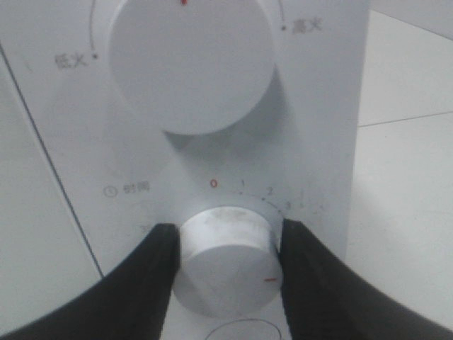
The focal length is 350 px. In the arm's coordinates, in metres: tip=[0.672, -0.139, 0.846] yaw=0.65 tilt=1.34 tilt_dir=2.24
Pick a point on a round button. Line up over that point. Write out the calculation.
Round button: pixel (192, 65)
Where the gripper would land: (227, 248)
Offset right in the image ≈ -0.002 m
Offset up in the image ≈ -0.005 m, ignoring height (the point only appears above the landing spot because of the viewpoint)
Image right, in the arm's axes = (cos(yaw), sin(yaw)) = (cos(0.65), sin(0.65)) = (0.796, 0.605)
Image up, in the arm's axes = (-sin(yaw), cos(yaw)) = (-0.605, 0.796)
Move = offset right · image right + offset up · image up = -0.002 · (0.796, 0.605) + (-0.005) · (-0.605, 0.796) = (0.001, -0.005) m
Goal = tip + move = (0.672, -0.139) + (0.001, -0.005) = (0.673, -0.144) m
Distance to move = √(0.001² + (-0.005)²) = 0.005 m
Lined up to begin with (within 0.02 m)? 0.005 < 0.02, so yes
